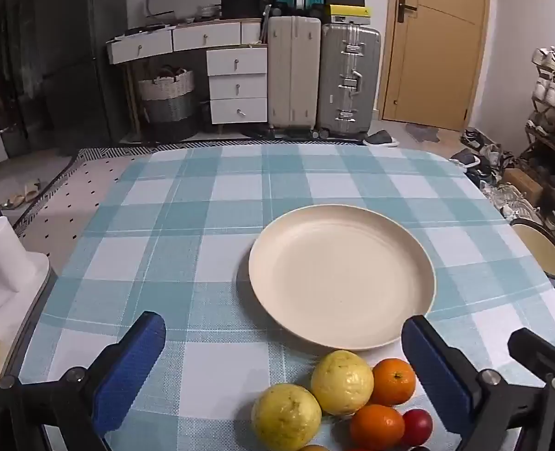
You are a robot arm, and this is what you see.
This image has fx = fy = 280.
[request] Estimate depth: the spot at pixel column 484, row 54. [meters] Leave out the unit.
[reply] 1.731
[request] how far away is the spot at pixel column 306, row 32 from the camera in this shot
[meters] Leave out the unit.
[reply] 1.404
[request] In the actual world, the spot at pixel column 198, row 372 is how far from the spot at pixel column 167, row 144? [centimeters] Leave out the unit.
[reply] 191.2
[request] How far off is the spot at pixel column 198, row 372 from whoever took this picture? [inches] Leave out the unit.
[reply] 9.4
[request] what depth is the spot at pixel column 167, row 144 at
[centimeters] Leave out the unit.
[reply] 186.1
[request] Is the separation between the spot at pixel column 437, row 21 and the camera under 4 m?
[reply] yes
